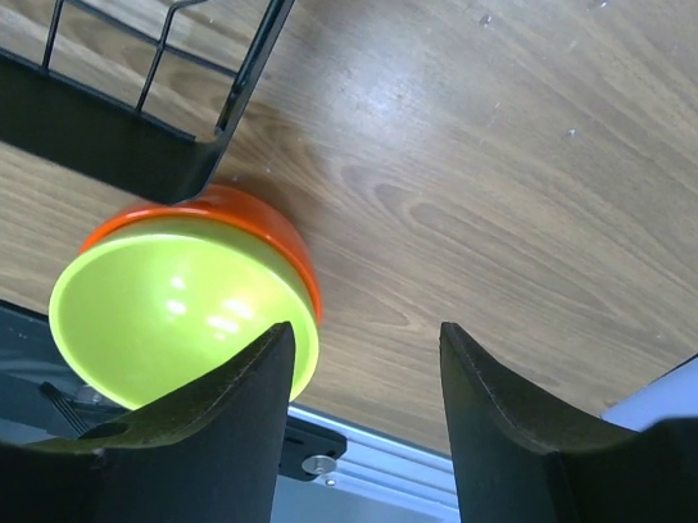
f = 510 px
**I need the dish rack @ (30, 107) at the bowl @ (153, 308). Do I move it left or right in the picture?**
Right.

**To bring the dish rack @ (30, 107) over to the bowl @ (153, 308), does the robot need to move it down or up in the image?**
Down.

